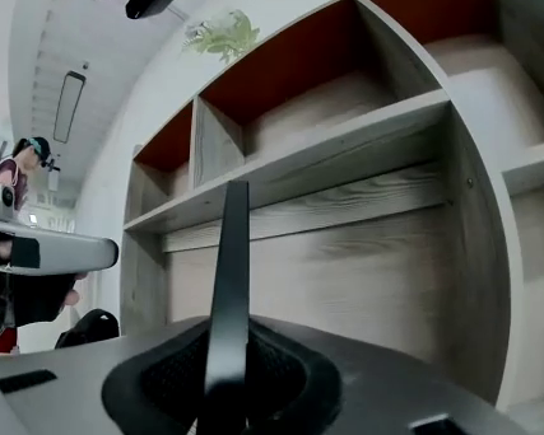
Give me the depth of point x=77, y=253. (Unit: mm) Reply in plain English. Point x=77, y=253 is at a depth of 88 millimeters.
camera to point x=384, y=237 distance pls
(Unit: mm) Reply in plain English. The estimated depth of point x=384, y=237 from the camera is 250 millimeters.
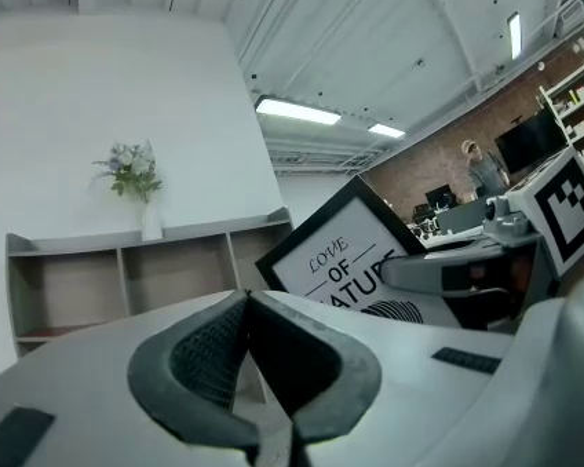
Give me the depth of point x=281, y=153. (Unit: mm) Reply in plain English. Point x=281, y=153 is at a depth of 4084 millimeters.
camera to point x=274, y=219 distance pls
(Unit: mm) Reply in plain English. The estimated depth of point x=274, y=219 from the camera is 847 millimeters.
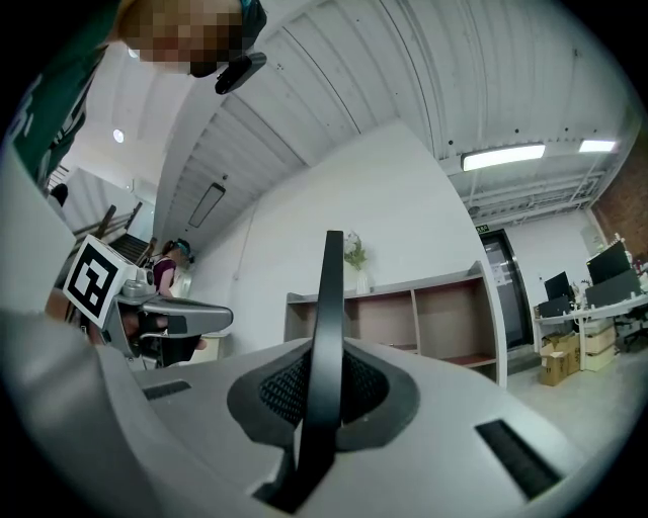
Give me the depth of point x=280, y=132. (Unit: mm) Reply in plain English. Point x=280, y=132 is at a depth of 1159 millimeters.
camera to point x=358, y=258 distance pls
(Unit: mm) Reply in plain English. The estimated depth of point x=358, y=258 from the camera is 729 millimeters.
